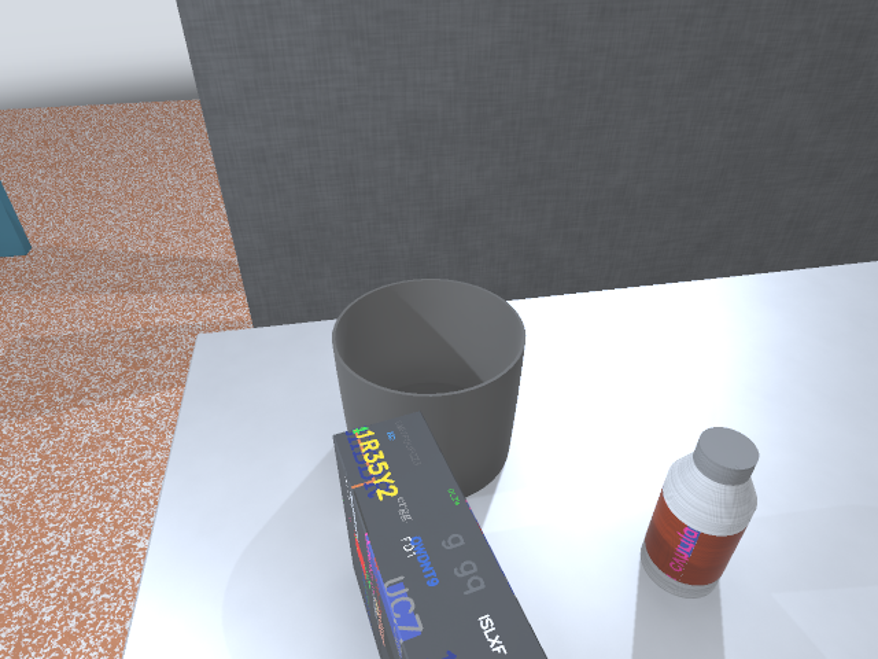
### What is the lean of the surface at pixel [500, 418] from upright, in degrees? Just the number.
2

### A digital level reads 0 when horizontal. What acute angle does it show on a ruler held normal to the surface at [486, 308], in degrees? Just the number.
1

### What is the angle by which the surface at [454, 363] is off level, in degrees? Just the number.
88

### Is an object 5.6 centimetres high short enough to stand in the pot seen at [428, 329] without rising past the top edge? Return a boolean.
True

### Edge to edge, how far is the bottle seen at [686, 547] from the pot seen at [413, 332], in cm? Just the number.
10.5

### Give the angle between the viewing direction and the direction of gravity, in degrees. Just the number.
53

